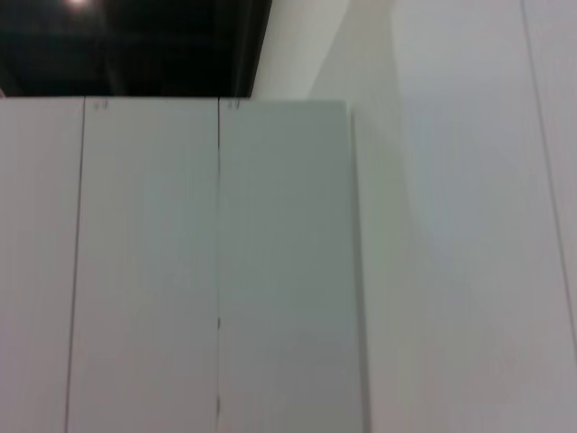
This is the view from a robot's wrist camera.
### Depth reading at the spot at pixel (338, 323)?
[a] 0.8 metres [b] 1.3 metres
b

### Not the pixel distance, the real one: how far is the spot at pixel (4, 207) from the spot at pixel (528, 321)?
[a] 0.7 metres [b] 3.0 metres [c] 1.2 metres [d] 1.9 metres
c

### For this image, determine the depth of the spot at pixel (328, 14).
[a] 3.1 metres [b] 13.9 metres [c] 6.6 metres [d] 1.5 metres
d

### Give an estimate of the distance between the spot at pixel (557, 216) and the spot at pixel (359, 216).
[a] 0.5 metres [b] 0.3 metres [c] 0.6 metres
c

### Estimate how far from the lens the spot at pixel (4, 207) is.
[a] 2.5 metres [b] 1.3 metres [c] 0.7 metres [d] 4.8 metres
b

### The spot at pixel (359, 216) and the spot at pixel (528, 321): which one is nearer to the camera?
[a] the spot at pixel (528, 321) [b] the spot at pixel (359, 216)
a

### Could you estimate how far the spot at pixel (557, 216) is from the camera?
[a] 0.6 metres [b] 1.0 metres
a

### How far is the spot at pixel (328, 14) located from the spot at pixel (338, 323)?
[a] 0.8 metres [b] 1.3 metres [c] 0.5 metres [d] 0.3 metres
a

